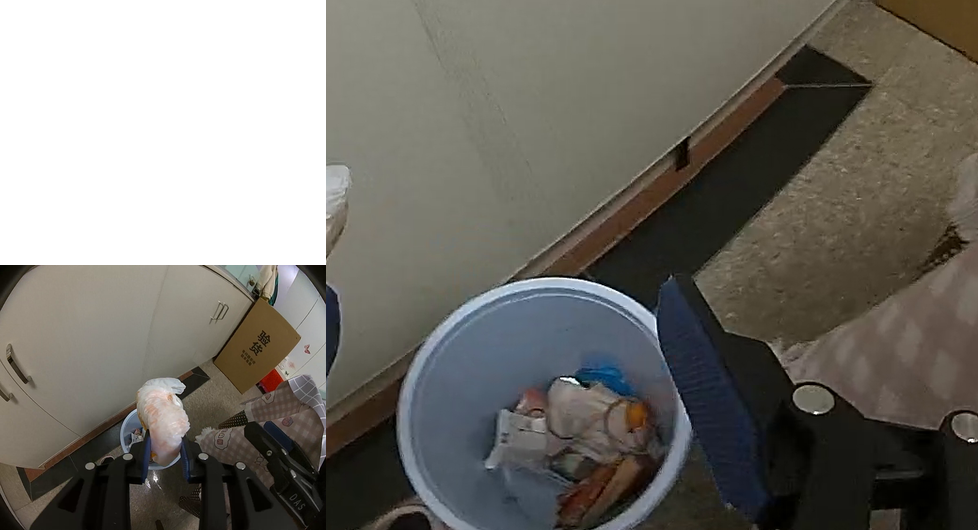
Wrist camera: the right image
What's the z-distance of the bin at (432, 375) from the camera? I need it in millimeters.
Answer:
503 millimetres
How far does point (660, 261) lie from the point of view of this shot? I need it in millimeters.
Answer:
826 millimetres
the depth at point (471, 135)? I need it in millimeters.
Answer:
513 millimetres
Say the depth of point (394, 13). I need it in millimeters.
Answer:
365 millimetres
Measure the straight-line distance from point (881, 100) to the bin at (432, 375). I need it in millimeters.
Answer:
831 millimetres
